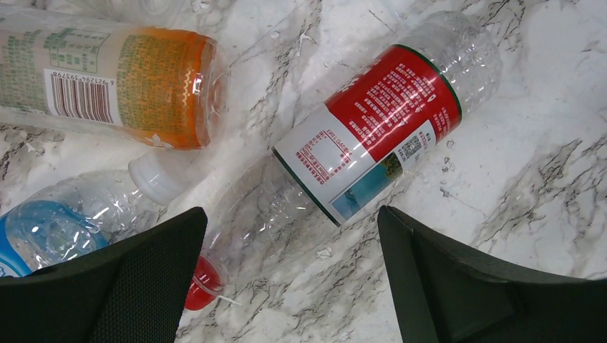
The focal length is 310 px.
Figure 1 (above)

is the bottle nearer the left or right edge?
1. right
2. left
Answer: 1
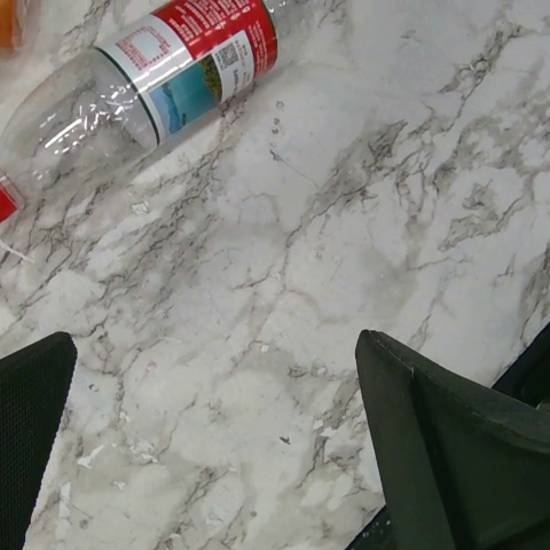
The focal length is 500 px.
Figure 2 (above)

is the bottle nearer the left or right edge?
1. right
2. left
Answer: 2
